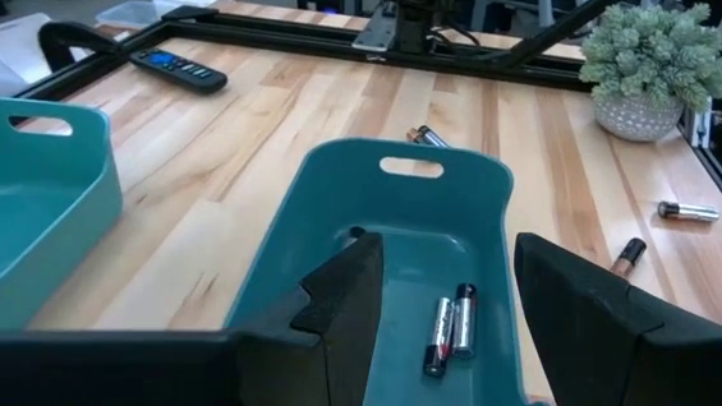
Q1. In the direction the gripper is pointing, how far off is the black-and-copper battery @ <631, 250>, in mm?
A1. Approximately 199mm.

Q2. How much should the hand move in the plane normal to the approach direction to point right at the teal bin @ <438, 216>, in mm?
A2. To center the teal bin @ <438, 216> on the tool axis, the gripper moves 10mm right and 84mm down.

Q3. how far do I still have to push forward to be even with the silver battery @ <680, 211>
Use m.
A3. 0.25m from the fingertips.

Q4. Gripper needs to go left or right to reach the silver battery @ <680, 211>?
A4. Looks like right.

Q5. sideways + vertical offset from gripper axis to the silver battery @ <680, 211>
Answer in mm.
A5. Aligning the claw with the silver battery @ <680, 211> in the end effector's frame takes 238mm right and 100mm down.

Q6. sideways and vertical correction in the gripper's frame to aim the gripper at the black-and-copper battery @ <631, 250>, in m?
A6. It's 0.17m right and 0.11m down in the gripper's frame.

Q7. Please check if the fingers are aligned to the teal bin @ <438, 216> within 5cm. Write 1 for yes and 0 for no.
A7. 0

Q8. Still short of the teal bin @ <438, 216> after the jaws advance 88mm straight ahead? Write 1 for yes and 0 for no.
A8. 1

